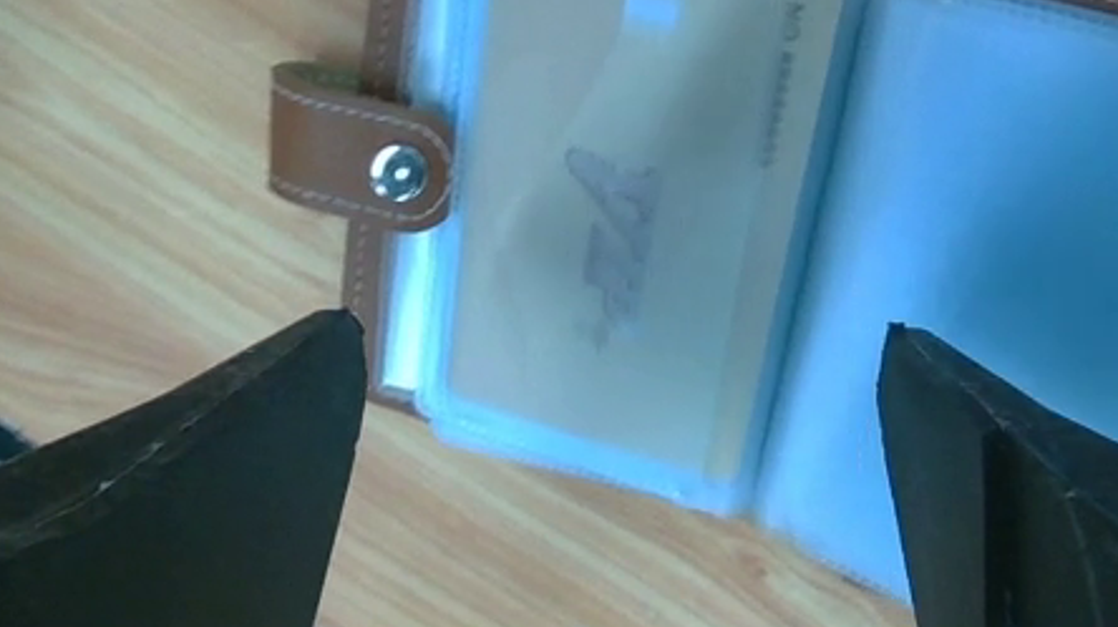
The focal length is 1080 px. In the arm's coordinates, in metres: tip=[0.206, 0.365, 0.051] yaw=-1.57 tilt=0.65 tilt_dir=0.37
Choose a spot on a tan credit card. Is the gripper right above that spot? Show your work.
Tan credit card: pixel (658, 33)
Where the gripper would land: (667, 279)
Gap right in the picture ≈ 0.000 m
Gap up in the picture ≈ 0.039 m
Picture right, in the arm's axes = (cos(yaw), sin(yaw)) = (cos(-1.57), sin(-1.57)) = (0.001, -1.000)
Picture up, in the arm's axes = (-sin(yaw), cos(yaw)) = (1.000, 0.001)
Move = gap right × picture right + gap up × picture up = 0.000 × (0.001, -1.000) + 0.039 × (1.000, 0.001) = (0.039, 0.000) m
Goal = tip + move = (0.206, 0.365) + (0.039, 0.000) = (0.245, 0.365) m
Distance to move = √(0.039² + 0.000²) = 0.039 m
Lined up (within 0.02 m)? 0.039 ≥ 0.02, so no
